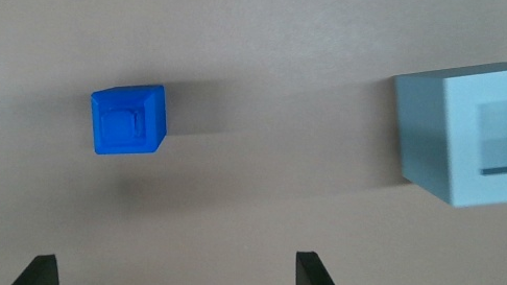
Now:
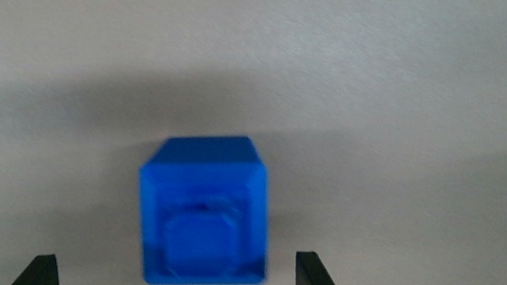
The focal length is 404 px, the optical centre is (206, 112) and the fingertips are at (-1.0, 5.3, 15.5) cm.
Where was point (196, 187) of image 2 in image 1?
[119, 102]
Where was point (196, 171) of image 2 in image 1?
[119, 94]
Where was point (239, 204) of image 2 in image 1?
[139, 109]
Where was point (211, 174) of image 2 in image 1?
[127, 95]
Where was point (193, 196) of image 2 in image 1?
[117, 105]
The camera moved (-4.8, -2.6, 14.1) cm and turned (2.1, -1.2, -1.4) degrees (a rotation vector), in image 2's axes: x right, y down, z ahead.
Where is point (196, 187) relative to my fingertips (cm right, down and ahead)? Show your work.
Match in image 1: (119, 102)
Lens distortion: small
Without the rotation = (119, 102) rotated by (-2.1, 1.2, 1.4) degrees = (128, 115)
Disparity in y = 115 − 187 = -72 px
Pixels from centre = 115 − 112 = 3 px
Depth = (focal length × move down − pixels from centre × move ahead) ÷ disparity = (404 × (-2.6) − 3 × 14.1) ÷ (-72) = (-1050.4 − 42.3) ÷ (-72) = -1092.7 ÷ (-72) = 15.2 cm
Right of the camera = (x − centre x) × depth ÷ focal length = (196 − 206) × 15.2 ÷ 404 = -0.4 cm
Down from the camera = (y − centre y) × depth ÷ focal length = (187 − 112) × 15.2 ÷ 404 = 2.8 cm
Offset = (right, down, depth) − fingertips = (-0.4, 2.8, 15.2) − (-1.0, 5.3, 15.5) = (0.6, -2.5, -0.3) cm
Would closing now pinch that exact spot? no
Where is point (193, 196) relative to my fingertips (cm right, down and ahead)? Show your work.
Match in image 1: (117, 105)
Lens distortion: small
Without the rotation = (117, 105) rotated by (-2.1, 1.2, 1.4) degrees = (126, 118)
Disparity in y = 118 − 196 = -78 px
Pixels from centre = 118 − 112 = 6 px
Depth = (focal length × move down − pixels from centre × move ahead) ÷ disparity = (404 × (-2.6) − 6 × 14.1) ÷ (-78) = (-1050.4 − 84.6) ÷ (-78) = -1135 ÷ (-78) = 14.6 cm
Right of the camera = (x − centre x) × depth ÷ focal length = (193 − 206) × 14.6 ÷ 404 = -0.5 cm
Down from the camera = (y − centre y) × depth ÷ focal length = (196 − 112) × 14.6 ÷ 404 = 3.0 cm
Offset = (right, down, depth) − fingertips = (-0.5, 3.0, 14.6) − (-1.0, 5.3, 15.5) = (0.5, -2.3, -0.9) cm
Would closing now pinch that exact spot? no
